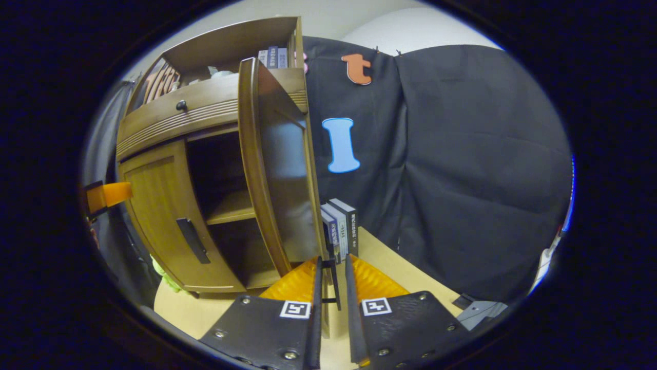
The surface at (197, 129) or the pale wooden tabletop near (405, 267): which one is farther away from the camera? The pale wooden tabletop near (405, 267).
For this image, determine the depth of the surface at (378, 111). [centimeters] Around 79.1 cm.
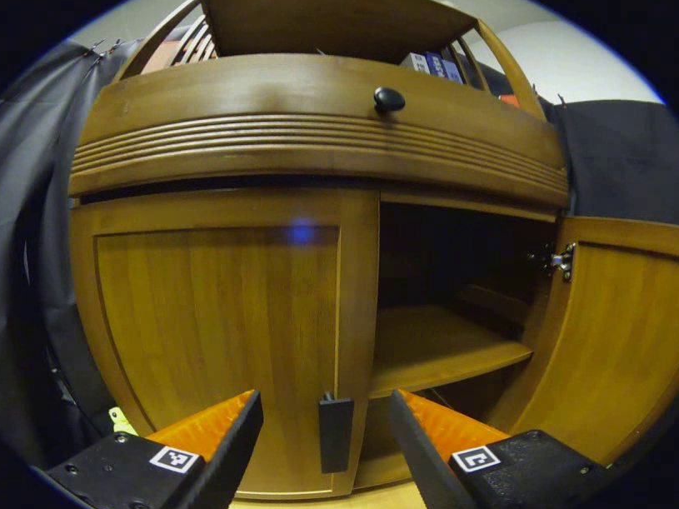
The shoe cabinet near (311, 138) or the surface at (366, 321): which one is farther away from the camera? The surface at (366, 321).
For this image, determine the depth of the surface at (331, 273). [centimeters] Around 19.7 cm.
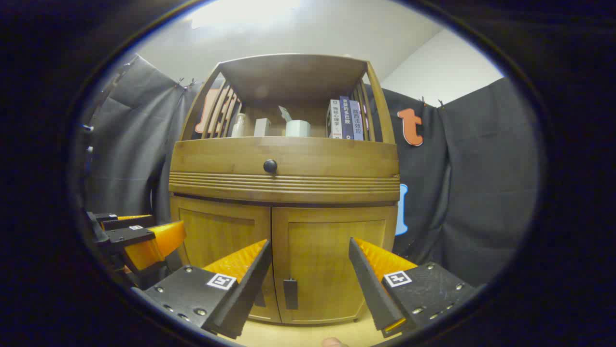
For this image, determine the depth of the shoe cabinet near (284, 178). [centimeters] Around 27.8 cm.
